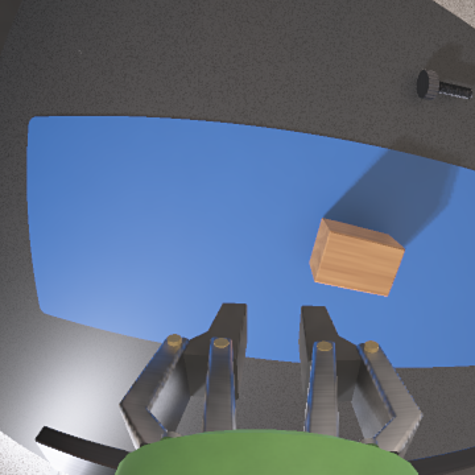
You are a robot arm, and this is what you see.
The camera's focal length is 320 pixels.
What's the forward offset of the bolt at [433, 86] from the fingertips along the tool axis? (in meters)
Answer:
About 0.113m.
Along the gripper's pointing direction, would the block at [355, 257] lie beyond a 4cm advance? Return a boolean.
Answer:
true
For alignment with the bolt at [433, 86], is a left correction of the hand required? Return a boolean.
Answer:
false
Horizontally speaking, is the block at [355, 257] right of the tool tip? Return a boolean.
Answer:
true
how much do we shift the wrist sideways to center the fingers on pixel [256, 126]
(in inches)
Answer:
Maybe 0.6in left.
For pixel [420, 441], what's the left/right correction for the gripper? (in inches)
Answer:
Close to 7.5in right.
